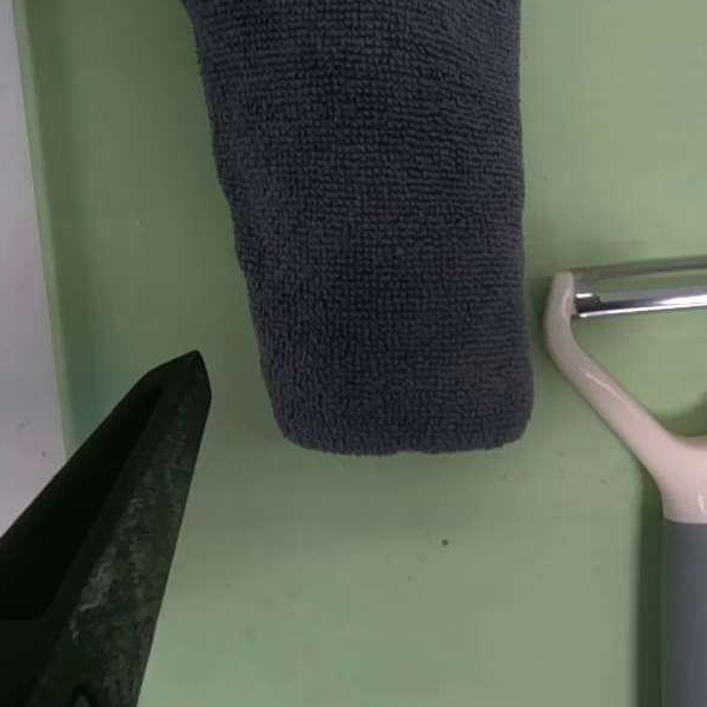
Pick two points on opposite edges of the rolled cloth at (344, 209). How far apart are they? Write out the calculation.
True size ≈ 5.7 cm
Edges: (230, 213), (523, 205)
Size in the image = sqrt((523 - 230)^2 + (213 - 205)^2) = 293 px
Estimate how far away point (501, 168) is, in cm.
14.6
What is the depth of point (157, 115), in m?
0.18
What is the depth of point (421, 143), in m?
0.14
